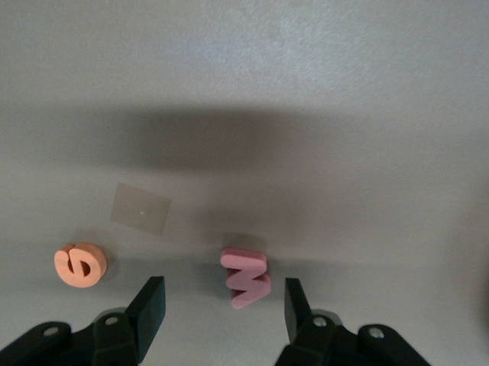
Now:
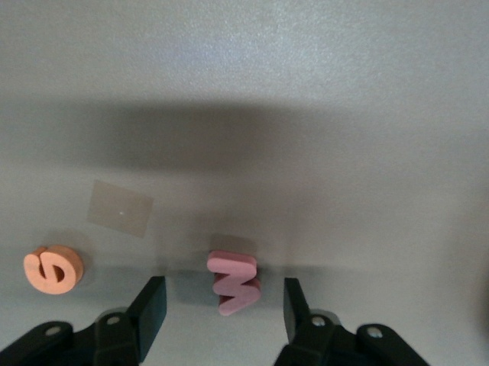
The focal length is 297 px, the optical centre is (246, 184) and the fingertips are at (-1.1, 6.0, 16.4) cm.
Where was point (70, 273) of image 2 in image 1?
[96, 268]
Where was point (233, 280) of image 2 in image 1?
[245, 276]
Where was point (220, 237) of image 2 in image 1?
[232, 235]
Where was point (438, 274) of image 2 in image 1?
[439, 270]
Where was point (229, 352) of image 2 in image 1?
[241, 344]
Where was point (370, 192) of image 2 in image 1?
[373, 193]
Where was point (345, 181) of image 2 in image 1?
[349, 183]
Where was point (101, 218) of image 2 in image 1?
[123, 218]
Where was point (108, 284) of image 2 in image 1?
[129, 278]
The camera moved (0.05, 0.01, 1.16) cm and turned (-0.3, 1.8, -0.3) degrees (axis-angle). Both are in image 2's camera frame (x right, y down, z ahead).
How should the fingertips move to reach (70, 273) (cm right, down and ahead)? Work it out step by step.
Match in image 1: (96, 268)
Lens distortion: small
With the camera's turn undone = (96, 268) rotated by (0.3, -1.8, 0.3) degrees = (84, 267)
Shift in x = 84 - 70 = 14 px
Pixels from centre = 84 - 246 = -162 px
Depth = (focal length * move right - pixels from centre * move ahead) / shift = (297 * 0.05 - (-162) * 1.16) / 14 = (14.85 - (-187.92)) / 14 = 202.77 / 14 = 14.5 cm
Right of the camera = (x - centre x) * depth / focal length = (70 - 246) * 14.5 / 297 = -8.6 cm
Down from the camera = (y - centre y) * depth / focal length = (273 - 184) * 14.5 / 297 = 4.3 cm
Offset = (right, down, depth) - fingertips = (-8.6, 4.3, 14.5) - (-1.1, 6.0, 16.4) = (-7.5, -1.7, -1.9) cm
If I closed now, would that point be between the fingertips? no
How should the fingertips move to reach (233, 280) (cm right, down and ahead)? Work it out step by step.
Match in image 1: (245, 276)
Lens distortion: small
With the camera's turn undone = (245, 276) rotated by (0.3, -1.8, 0.3) degrees = (235, 274)
Shift in y = 274 - 280 = -6 px, too small to triangulate
Depth: about 15.4 cm
Right of the camera = (x - centre x) * depth / focal length = (233 - 246) * 15.4 / 297 = -0.7 cm
Down from the camera = (y - centre y) * depth / focal length = (280 - 184) * 15.4 / 297 = 5.0 cm
Offset = (right, down, depth) - fingertips = (-0.7, 5.0, 15.4) - (-1.1, 6.0, 16.4) = (0.4, -1.0, -1.0) cm
If I closed now, would that point be between the fingertips? maybe
